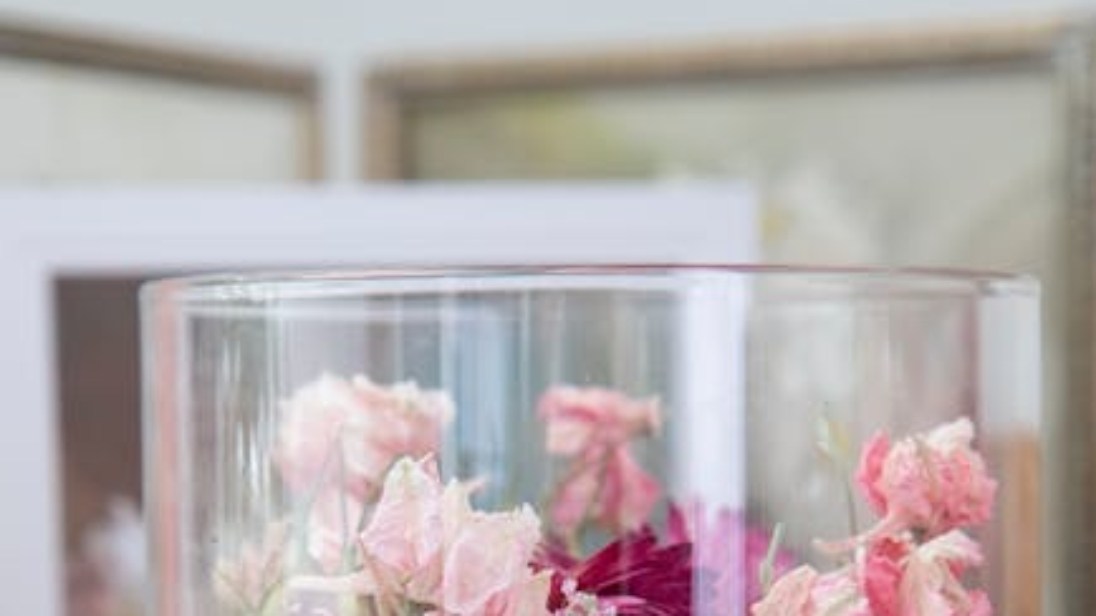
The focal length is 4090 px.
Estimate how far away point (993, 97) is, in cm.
97.2
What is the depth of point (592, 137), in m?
1.013
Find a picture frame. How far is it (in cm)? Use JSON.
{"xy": [880, 203], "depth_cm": 99.2}
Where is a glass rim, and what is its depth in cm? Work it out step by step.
Position in the image: (566, 278)
Endpoints: (142, 286), (1036, 278)
Span in the image = sqrt((1036 - 142)^2 + (286 - 278)^2) = 894 px
Physical span: about 14.5 cm
Distance = focal length * physical span / span in the image = 4090 * 14.5 / 894 = 66.3 cm
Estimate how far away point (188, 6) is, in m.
1.122
